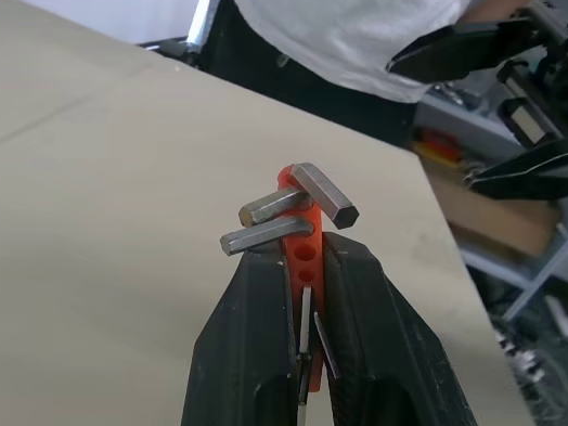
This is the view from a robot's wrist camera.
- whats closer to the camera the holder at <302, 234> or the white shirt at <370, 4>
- the holder
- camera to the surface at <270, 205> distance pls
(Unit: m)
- approximately 0.089 m
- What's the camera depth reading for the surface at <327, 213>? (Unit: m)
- approximately 0.082 m
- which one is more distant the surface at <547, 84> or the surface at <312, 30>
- the surface at <312, 30>
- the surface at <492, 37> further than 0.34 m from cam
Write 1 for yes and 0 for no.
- 0
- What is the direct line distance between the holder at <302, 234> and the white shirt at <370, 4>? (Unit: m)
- approximately 0.669 m
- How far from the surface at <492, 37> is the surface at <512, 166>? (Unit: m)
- approximately 0.091 m
